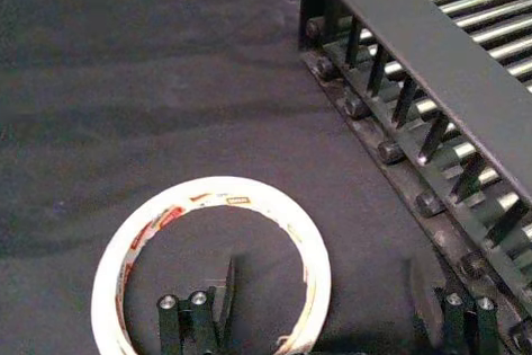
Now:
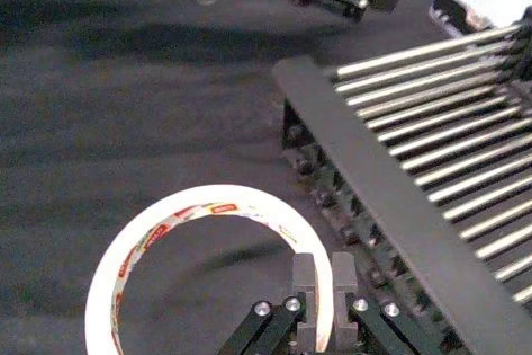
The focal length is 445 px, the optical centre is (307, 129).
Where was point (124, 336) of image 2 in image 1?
hidden
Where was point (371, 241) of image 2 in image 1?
[422, 159]
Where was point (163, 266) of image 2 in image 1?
[151, 193]
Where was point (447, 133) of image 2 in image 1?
[504, 30]
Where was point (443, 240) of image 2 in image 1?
out of view
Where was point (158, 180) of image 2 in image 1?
[142, 90]
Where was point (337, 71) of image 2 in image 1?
out of view
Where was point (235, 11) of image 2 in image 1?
out of view
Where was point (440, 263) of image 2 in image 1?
out of view
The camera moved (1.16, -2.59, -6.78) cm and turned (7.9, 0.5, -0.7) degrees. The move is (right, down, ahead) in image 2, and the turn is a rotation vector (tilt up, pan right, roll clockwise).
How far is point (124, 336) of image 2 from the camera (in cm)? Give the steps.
In image 1: hidden, so can't triangulate
Depth by eye ≈ 24.0 cm
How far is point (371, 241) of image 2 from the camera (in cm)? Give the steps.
In image 1: (422, 159)
Lens distortion: small
With the camera's turn undone = (422, 159) rotated by (-7.9, -0.5, 0.7) degrees = (419, 223)
Parallax in x = 419 − 371 = 48 px
Pixels from centre = 419 − 307 = 112 px
Depth = (focal length × move right − pixels from centre × move ahead) / parallax = (445 × 1.16 − 112 × (-6.78)) / 48 = (516.2 − (-759.36)) / 48 = 1275.56 / 48 = 26.6 cm
